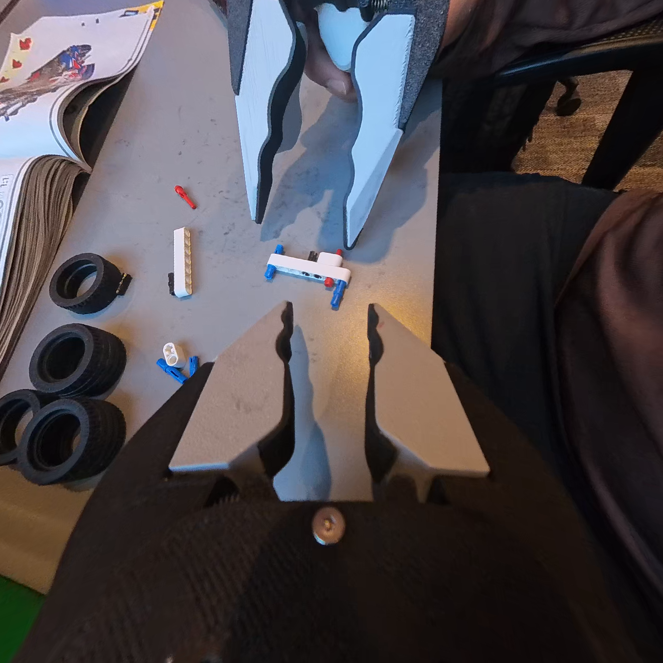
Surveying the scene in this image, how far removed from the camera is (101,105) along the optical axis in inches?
10.99

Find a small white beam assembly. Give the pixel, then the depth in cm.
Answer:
(308, 269), 17.3 cm

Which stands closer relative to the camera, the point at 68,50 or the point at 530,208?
the point at 530,208

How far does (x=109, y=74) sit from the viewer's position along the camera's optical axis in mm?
286

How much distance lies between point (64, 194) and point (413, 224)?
279 millimetres

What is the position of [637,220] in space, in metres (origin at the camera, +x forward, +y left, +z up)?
(0.202, -0.222, 0.081)

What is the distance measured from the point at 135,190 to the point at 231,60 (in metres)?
0.143

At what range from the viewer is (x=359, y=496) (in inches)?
5.35

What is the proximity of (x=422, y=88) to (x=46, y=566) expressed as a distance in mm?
391

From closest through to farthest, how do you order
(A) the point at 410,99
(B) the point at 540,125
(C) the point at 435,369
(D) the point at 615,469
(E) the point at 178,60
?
(C) the point at 435,369 < (A) the point at 410,99 < (D) the point at 615,469 < (E) the point at 178,60 < (B) the point at 540,125

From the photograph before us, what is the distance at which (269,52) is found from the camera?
139 mm

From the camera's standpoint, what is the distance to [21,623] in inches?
4.79

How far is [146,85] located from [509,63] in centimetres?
33.3

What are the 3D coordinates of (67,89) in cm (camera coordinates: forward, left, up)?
(23.4, 22.2, 20.3)

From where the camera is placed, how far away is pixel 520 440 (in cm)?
6.9

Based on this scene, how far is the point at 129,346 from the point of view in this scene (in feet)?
0.601

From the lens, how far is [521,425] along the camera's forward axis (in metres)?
0.213

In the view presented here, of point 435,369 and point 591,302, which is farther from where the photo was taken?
point 591,302
